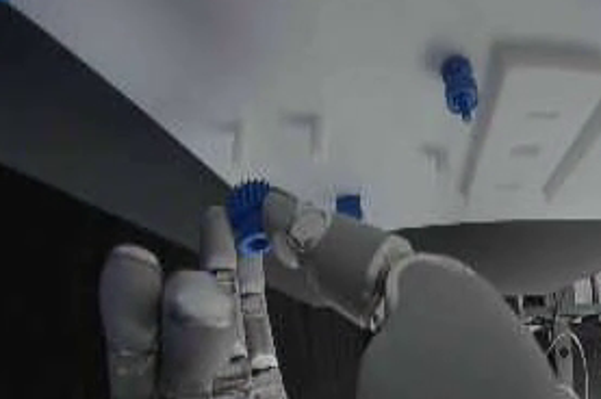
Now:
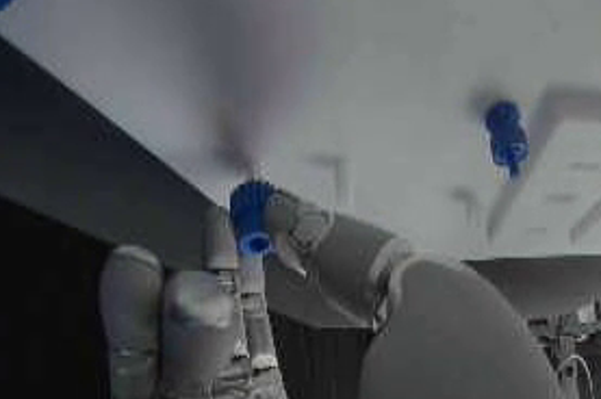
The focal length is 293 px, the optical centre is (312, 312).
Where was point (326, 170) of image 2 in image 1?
[303, 128]
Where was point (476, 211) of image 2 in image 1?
[446, 167]
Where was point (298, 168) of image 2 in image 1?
[279, 127]
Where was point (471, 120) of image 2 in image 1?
[430, 74]
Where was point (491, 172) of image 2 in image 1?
[457, 128]
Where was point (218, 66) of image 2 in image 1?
[206, 36]
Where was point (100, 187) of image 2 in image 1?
[102, 153]
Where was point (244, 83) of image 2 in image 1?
[228, 50]
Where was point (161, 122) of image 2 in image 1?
[159, 88]
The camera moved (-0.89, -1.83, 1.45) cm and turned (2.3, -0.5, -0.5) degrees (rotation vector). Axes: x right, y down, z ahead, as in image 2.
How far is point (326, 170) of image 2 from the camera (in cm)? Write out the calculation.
Match in image 1: (303, 128)
Lens distortion: too large to triangulate
Depth by eye: about 13.3 cm
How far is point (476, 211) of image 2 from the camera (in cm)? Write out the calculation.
Match in image 1: (446, 167)
Lens distortion: too large to triangulate
Depth by eye: about 15.8 cm
